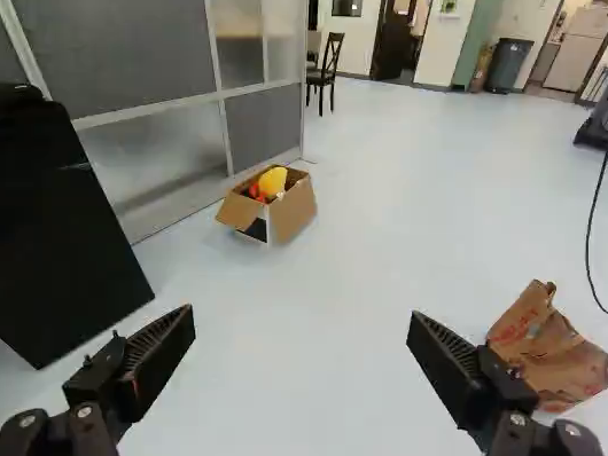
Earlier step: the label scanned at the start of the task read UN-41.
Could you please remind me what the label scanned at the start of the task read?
The label scanned at the start of the task read UN-41.
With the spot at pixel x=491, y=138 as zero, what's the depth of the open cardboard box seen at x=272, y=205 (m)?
-1.96
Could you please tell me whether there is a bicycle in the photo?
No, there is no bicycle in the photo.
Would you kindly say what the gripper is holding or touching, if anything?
The gripper is not holding or touching anything.
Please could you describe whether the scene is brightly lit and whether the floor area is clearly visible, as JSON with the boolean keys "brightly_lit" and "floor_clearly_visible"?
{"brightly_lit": true, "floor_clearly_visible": true}
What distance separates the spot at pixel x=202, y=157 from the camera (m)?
1.76
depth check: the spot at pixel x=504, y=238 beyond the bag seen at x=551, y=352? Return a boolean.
true
